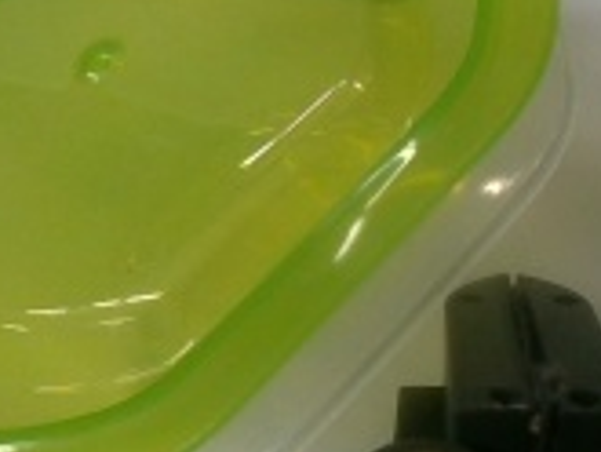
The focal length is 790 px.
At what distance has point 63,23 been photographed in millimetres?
212

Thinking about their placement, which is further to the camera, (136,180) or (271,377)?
(136,180)

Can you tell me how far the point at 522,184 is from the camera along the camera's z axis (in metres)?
0.126

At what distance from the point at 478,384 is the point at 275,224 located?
0.078m

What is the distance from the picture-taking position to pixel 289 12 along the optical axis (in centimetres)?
18.2

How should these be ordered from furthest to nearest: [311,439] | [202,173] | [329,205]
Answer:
[202,173] → [329,205] → [311,439]

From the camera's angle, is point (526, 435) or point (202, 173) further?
point (202, 173)

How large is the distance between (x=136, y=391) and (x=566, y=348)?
0.082 meters

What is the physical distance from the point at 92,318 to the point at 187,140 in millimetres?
43

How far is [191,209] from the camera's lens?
166 mm

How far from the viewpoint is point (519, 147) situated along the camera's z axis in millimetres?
131

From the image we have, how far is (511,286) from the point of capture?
102 millimetres

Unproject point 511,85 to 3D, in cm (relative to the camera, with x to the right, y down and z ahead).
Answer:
(3.5, -2.3, 13.0)

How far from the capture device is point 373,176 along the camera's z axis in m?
0.132

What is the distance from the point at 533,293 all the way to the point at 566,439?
28 mm

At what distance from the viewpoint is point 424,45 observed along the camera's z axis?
6.28 inches

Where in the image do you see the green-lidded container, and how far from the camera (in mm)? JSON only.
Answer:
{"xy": [114, 180], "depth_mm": 179}

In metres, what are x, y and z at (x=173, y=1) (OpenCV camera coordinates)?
(-0.029, -0.052, 0.199)
